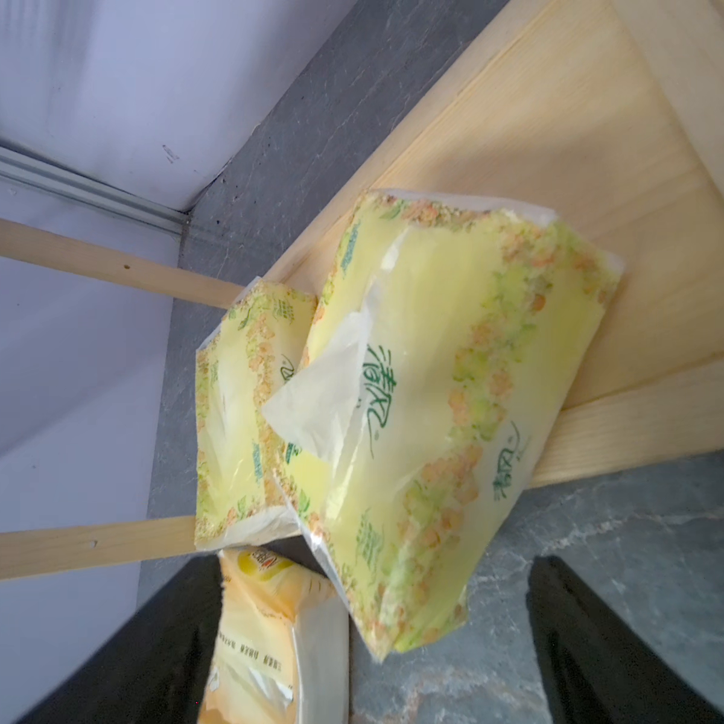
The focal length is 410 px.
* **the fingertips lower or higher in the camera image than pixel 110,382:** lower
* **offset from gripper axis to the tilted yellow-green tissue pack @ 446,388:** right: 2.0 cm, up: 3.1 cm
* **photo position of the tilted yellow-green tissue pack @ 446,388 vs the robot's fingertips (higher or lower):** higher
